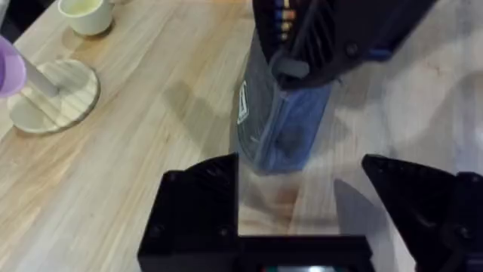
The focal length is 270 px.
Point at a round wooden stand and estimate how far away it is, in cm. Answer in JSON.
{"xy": [55, 95], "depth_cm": 31.4}
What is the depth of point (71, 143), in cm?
29.6
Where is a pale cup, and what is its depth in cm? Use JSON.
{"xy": [85, 13], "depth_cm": 33.1}
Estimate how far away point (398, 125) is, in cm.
29.6
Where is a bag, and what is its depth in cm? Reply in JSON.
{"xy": [281, 129], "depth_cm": 22.2}
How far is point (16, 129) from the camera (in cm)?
30.5
